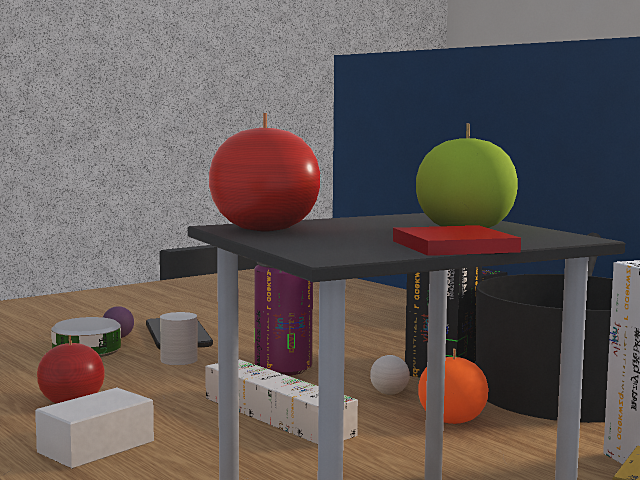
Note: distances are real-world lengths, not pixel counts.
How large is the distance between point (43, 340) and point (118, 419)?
0.441 metres

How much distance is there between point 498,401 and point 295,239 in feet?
1.470

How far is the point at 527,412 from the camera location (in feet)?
3.053

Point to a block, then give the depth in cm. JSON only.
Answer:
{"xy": [94, 427], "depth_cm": 79.6}

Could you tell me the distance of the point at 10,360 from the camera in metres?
1.117

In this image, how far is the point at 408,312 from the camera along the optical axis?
105.6 centimetres

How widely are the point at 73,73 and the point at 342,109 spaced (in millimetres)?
2567

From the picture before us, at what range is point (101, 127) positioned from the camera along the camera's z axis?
417.9 centimetres

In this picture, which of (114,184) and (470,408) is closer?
(470,408)

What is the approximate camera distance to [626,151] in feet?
4.433

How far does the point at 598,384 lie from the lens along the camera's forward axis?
90.5 centimetres

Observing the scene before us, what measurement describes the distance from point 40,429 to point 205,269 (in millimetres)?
1518

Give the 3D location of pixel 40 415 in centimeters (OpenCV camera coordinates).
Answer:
(-24.7, 15.5, 80.8)

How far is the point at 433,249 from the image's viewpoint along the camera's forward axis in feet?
1.752

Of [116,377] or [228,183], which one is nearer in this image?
[228,183]

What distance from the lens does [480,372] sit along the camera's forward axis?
897mm

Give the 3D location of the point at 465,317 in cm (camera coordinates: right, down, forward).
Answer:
(16.6, 8.9, 104.5)

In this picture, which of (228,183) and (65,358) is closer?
(228,183)

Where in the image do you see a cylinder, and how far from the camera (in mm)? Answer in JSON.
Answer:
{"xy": [178, 338], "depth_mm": 1098}
